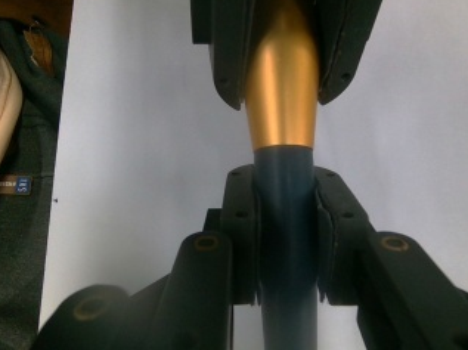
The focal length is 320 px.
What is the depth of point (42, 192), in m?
0.216
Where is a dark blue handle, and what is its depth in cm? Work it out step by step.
Pixel: (287, 239)
Opposite edges: (254, 172), (313, 172)
Apparent size = 313 - 254 = 59 px
Actual size ~ 1.5 cm
Depth = focal length * actual size / apparent size = 320 * 1.5 / 59 = 8.1 cm
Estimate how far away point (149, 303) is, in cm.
6.1
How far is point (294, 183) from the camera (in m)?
0.075
